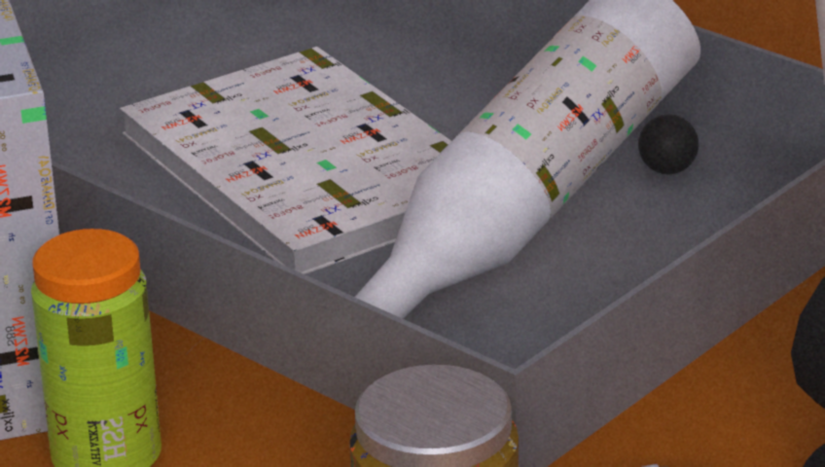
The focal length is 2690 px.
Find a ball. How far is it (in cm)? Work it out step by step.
Location: (668, 144)
Edge pixels: (638, 143), (698, 143)
Size in the image = 698 - 638 = 60 px
Physical size ≈ 3.9 cm
Depth = focal length * physical size / size in the image = 2690 * 3.9 / 60 = 174.8 cm
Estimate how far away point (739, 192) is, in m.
1.754
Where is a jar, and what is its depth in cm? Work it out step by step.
Location: (95, 350)
Edge pixels: (39, 355), (151, 344)
Size in the image = sqrt((151 - 39)^2 + (355 - 344)^2) = 113 px
Physical size ≈ 6.1 cm
Depth = focal length * physical size / size in the image = 2690 * 6.1 / 113 = 145.2 cm
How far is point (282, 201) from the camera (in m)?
1.721
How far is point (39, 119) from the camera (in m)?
1.447
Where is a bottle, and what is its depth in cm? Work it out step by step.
Location: (534, 146)
Edge pixels: (478, 114), (567, 200)
Size in the image = sqrt((567 - 478)^2 + (200 - 114)^2) = 124 px
Physical size ≈ 7.5 cm
Depth = focal length * physical size / size in the image = 2690 * 7.5 / 124 = 162.7 cm
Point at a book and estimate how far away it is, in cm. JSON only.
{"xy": [292, 155], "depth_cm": 177.3}
